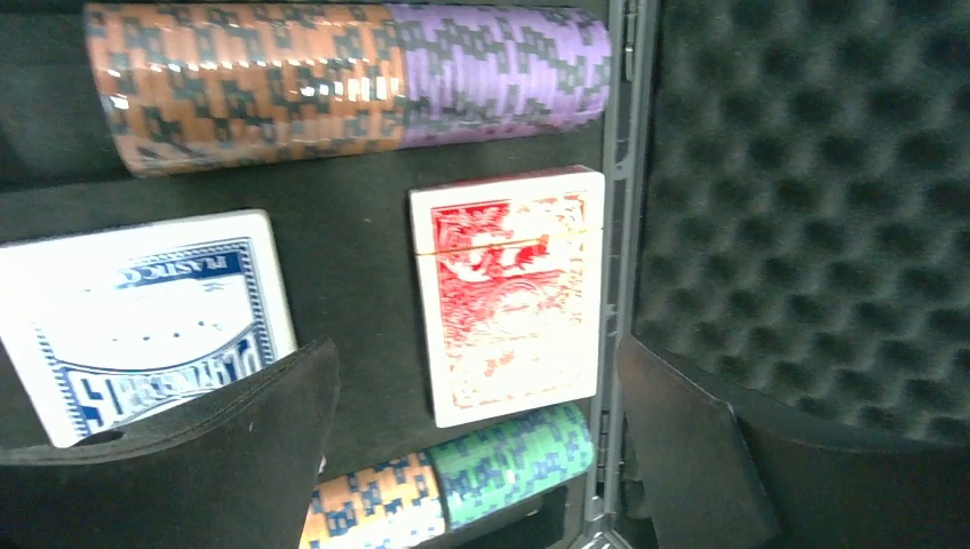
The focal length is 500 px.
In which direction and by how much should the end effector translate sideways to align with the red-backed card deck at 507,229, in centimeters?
right by 1.6 cm
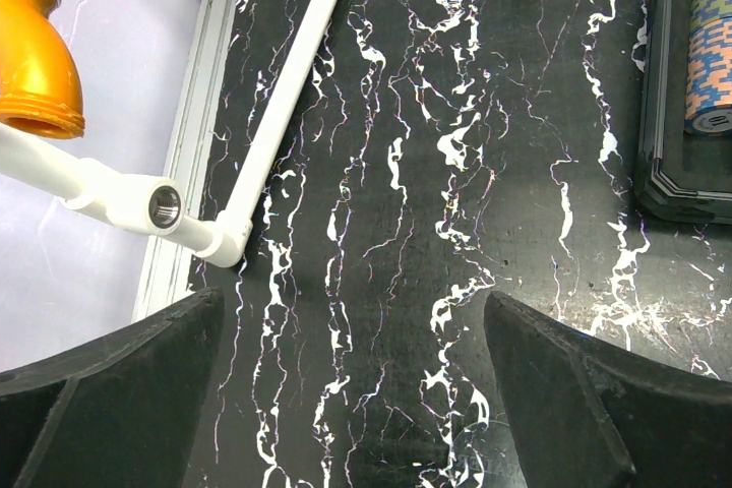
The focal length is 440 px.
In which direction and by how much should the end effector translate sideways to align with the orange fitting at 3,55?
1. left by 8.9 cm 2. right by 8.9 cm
1
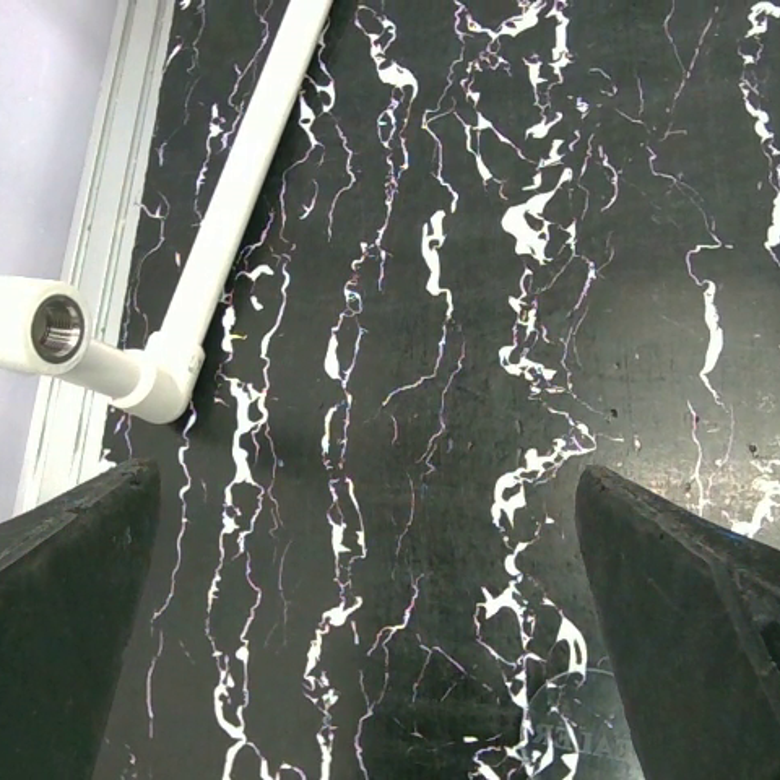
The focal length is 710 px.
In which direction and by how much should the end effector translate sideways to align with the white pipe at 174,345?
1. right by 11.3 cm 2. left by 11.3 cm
2
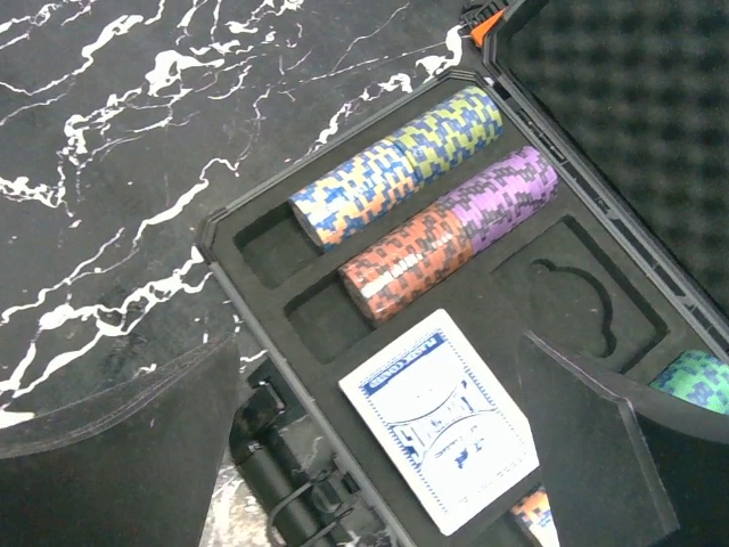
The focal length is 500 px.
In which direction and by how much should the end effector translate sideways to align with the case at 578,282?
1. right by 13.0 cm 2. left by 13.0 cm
1
